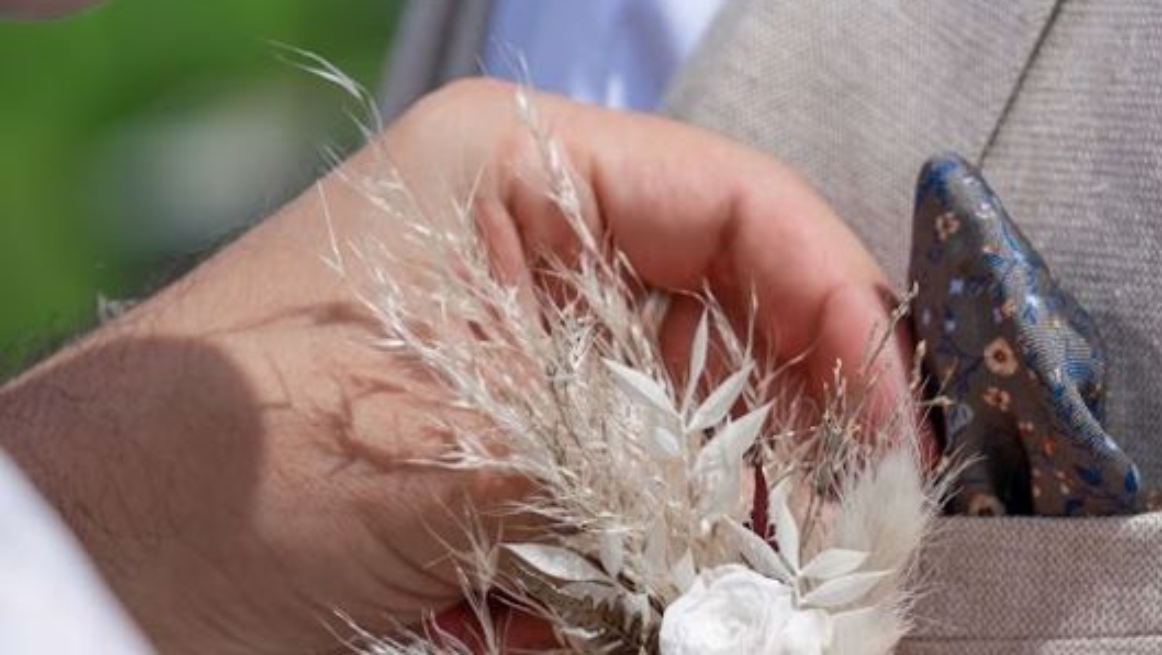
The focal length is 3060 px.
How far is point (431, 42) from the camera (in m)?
0.87
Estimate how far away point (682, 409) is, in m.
0.58
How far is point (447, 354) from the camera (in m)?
0.59
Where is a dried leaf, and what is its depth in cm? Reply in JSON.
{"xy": [559, 563], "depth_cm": 57.9}
